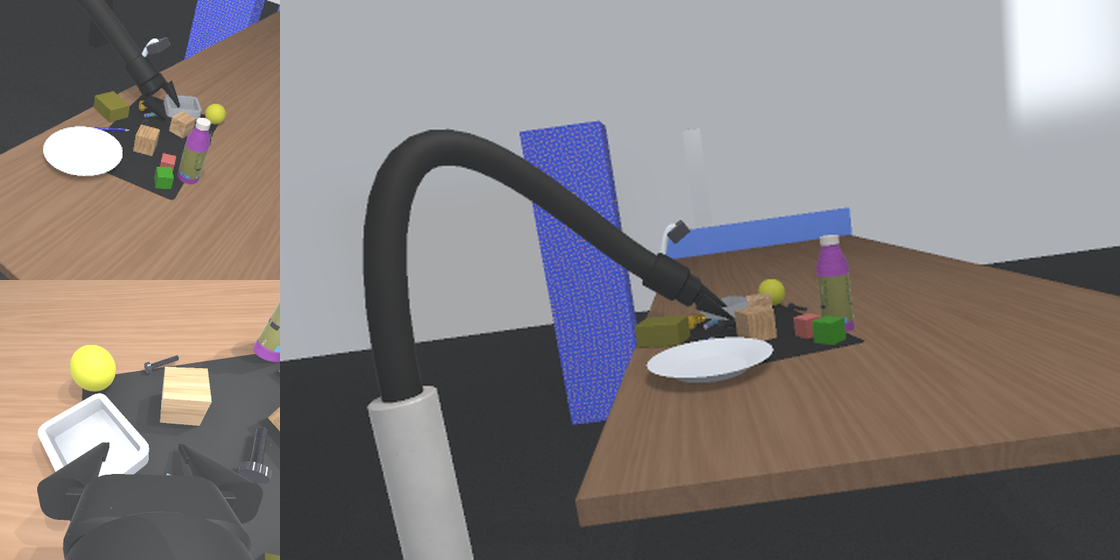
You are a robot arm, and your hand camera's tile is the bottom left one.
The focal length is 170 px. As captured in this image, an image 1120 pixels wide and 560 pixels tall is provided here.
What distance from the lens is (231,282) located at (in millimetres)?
394

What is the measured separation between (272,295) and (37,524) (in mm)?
536

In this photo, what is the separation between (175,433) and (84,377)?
122 millimetres

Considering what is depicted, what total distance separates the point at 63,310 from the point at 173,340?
0.846 ft

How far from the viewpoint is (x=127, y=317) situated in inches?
13.20

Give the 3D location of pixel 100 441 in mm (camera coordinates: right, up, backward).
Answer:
(-44, -24, -189)

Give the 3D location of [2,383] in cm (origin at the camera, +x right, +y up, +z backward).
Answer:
(-20.9, 5.6, -25.1)

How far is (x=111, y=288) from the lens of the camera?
1.352ft

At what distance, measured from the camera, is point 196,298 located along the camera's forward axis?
36.2 cm

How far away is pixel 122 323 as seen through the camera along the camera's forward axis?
325mm

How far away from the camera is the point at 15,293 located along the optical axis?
0.428m

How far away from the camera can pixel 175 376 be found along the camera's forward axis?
7.05 inches

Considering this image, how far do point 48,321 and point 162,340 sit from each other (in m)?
0.240

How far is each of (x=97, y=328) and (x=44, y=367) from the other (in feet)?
0.414

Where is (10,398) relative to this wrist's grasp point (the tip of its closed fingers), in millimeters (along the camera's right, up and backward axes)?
(-188, 56, -60)

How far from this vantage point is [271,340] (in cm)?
23.3

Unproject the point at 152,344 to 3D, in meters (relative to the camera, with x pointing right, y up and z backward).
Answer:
(0.021, 0.126, -0.285)

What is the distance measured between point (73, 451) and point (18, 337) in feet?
0.920
